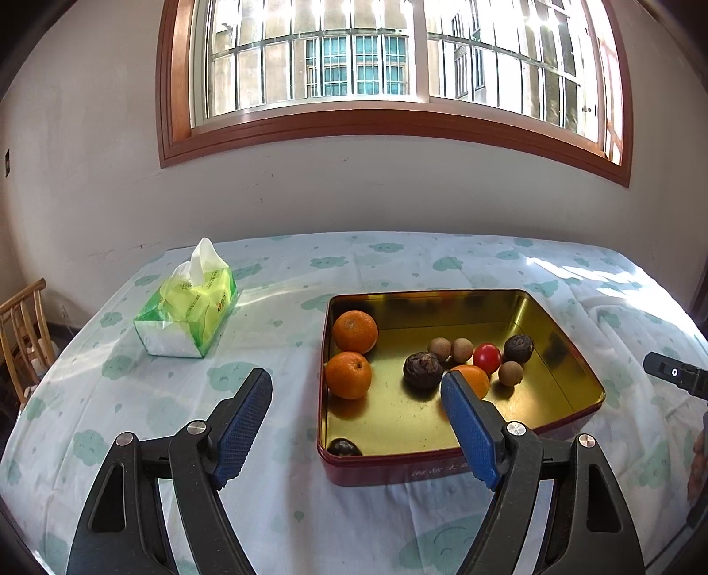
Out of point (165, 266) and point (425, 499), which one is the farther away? Point (165, 266).
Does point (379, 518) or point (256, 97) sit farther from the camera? Point (256, 97).
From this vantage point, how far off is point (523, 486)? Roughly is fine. 46mm.
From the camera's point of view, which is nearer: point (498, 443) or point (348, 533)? Point (498, 443).
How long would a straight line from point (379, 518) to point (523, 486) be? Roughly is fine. 139mm.
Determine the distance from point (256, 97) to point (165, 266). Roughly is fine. 641mm.
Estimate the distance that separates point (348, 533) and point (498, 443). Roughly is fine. 136mm.
